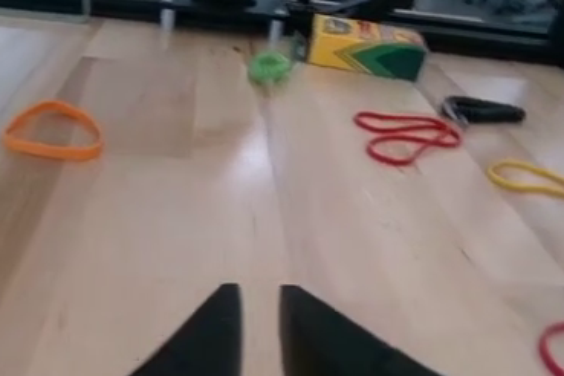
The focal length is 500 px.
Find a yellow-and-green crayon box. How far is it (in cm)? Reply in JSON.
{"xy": [363, 46], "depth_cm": 42.2}
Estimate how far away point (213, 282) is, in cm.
20.1
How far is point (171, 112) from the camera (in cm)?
32.8
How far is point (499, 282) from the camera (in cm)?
22.0
